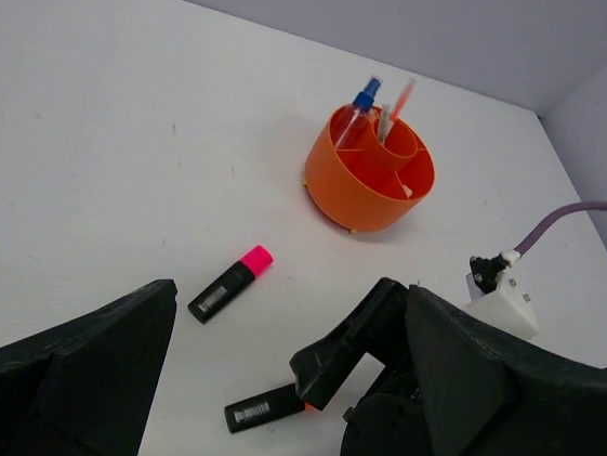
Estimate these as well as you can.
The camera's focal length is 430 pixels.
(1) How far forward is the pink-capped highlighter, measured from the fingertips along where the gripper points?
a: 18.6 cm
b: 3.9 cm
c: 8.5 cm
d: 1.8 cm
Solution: a
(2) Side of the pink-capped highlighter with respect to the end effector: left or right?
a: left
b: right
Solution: a
